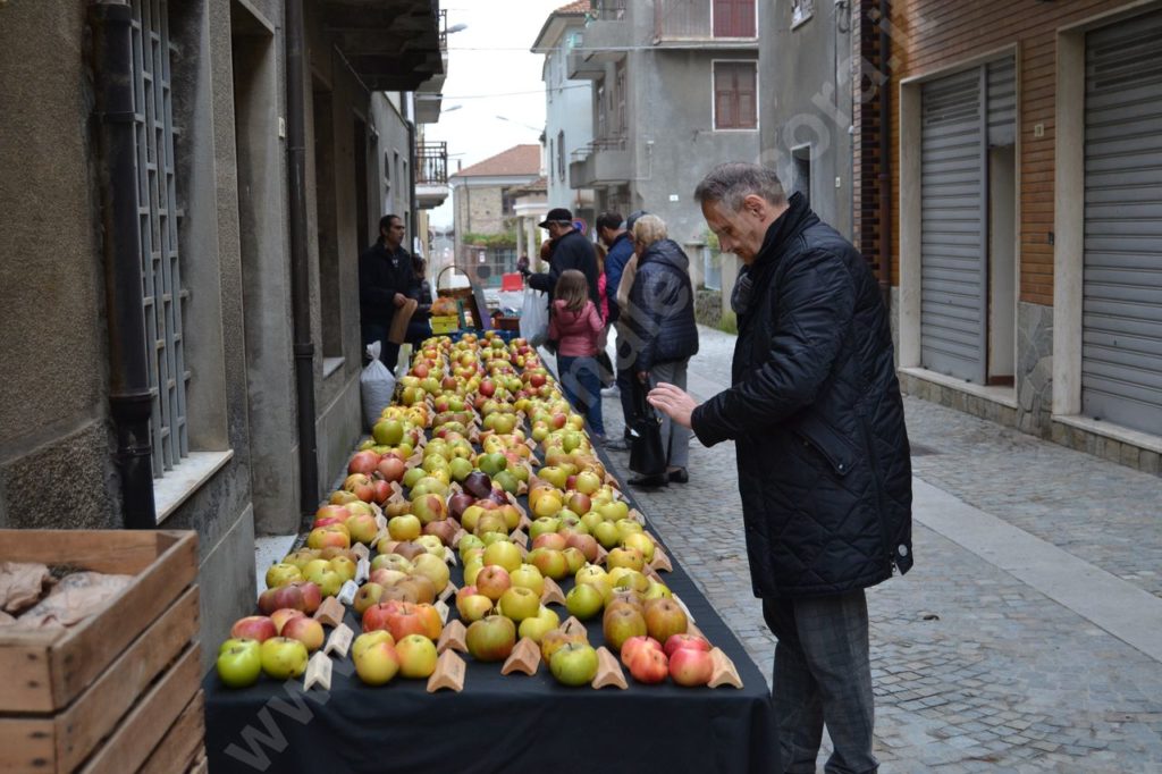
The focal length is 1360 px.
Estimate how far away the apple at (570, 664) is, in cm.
334.6
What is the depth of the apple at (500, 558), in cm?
426.2
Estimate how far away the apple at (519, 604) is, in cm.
376.4
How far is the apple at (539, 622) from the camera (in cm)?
364.8
